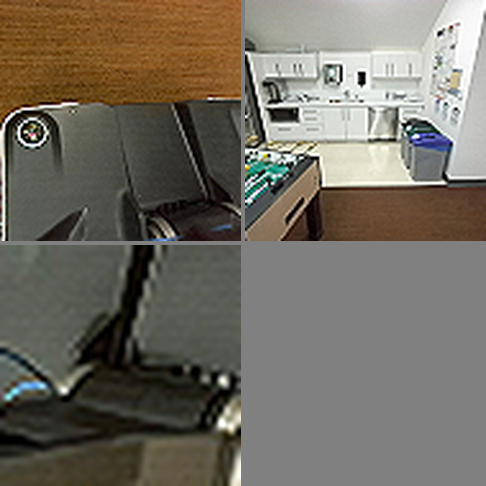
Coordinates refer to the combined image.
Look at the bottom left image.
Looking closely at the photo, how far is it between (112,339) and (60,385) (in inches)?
4.04

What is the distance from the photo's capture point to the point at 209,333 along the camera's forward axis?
507mm

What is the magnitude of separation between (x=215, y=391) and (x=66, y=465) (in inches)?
6.86

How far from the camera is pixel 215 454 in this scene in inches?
13.47

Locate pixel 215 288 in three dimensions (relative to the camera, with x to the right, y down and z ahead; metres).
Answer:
(0.095, -0.078, 0.515)

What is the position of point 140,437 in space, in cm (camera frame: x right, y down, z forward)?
(1.2, 4.0, 30.0)

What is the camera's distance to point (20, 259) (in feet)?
2.057

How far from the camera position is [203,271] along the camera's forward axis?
527mm

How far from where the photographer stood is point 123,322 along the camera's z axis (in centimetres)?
54.2

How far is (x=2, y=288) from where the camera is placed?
2.086 feet

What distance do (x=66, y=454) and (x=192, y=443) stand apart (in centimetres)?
10.7

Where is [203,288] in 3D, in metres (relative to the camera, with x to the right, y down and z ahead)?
(0.084, -0.079, 0.522)

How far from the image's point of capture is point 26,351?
59.9cm

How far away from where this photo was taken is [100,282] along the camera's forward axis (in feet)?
1.818

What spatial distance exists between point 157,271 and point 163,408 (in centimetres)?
21.4

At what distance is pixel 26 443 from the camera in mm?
324
